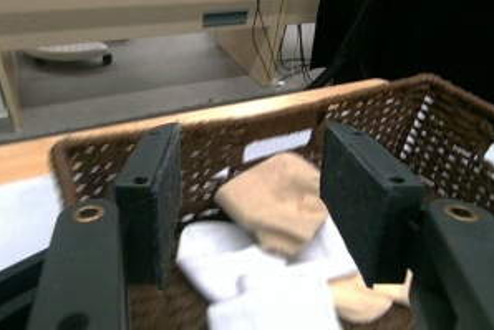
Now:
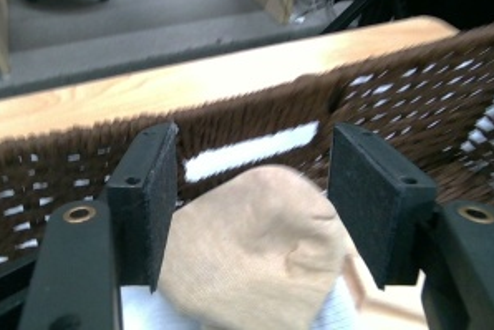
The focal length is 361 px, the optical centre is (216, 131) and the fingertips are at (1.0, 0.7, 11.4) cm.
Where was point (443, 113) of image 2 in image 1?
[383, 130]
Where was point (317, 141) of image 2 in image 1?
[311, 143]
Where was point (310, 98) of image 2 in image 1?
[306, 114]
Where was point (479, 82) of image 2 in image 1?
[402, 112]
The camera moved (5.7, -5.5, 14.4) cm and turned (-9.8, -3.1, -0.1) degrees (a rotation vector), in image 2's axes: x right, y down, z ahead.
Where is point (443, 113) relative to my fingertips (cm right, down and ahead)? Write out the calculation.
In image 1: (383, 130)
Lens distortion: small
Corrected for the turn = (383, 130) rotated by (9.8, 3.1, 0.1) degrees = (410, 67)
Shift in y = 67 - 113 = -46 px
Pixels from centre = 67 - 131 = -64 px
Depth = (focal length × move down - pixels from centre × move ahead) / shift = (361 × (-5.5) - (-64) × 14.4) / (-46) = (-1985.5 - (-921.6)) / (-46) = -1063.9 / (-46) = 23.1 cm
Right of the camera ≈ 14.7 cm
Down from the camera ≈ -1.2 cm
From the fingertips = (right, down, depth) - fingertips = (14.7, -1.2, 23.1) - (1.0, 0.7, 11.4) = (13.7, -1.9, 11.7) cm
Between the fingers? no
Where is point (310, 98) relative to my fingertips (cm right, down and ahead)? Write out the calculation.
In image 1: (306, 114)
Lens distortion: small
Corrected for the turn = (306, 114) rotated by (9.8, 3.1, 0.1) degrees = (330, 50)
Shift in y = 50 - 98 = -48 px
Pixels from centre = 50 - 131 = -81 px
Depth = (focal length × move down - pixels from centre × move ahead) / shift = (361 × (-5.5) - (-81) × 14.4) / (-48) = (-1985.5 - (-1166.4)) / (-48) = -819.1 / (-48) = 17.1 cm
Right of the camera = (x - centre x) × depth / focal length = (310 - 216) × 17.1 / 361 = 4.5 cm
Down from the camera = (y - centre y) × depth / focal length = (98 - 131) × 17.1 / 361 = -1.6 cm
From the fingertips = (right, down, depth) - fingertips = (4.5, -1.6, 17.1) - (1.0, 0.7, 11.4) = (3.5, -2.3, 5.7) cm
Between the fingers? no
